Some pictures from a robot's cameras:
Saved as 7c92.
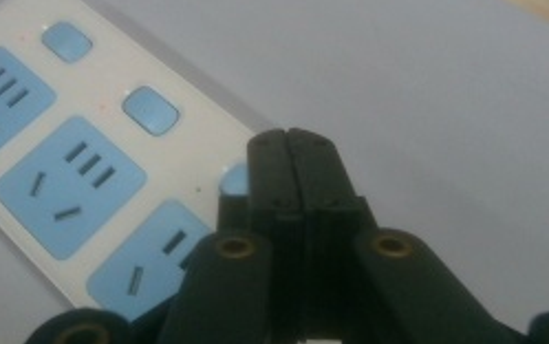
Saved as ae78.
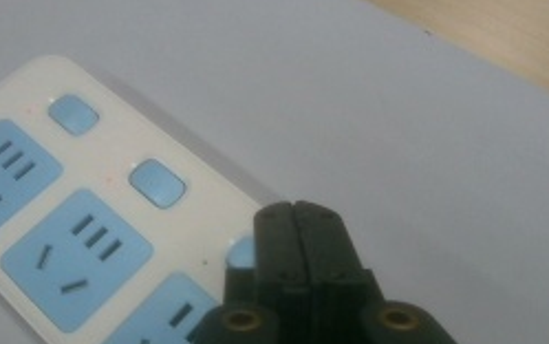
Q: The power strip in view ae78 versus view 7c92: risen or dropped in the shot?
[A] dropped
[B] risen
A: [A]
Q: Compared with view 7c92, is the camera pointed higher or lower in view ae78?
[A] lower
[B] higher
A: [B]
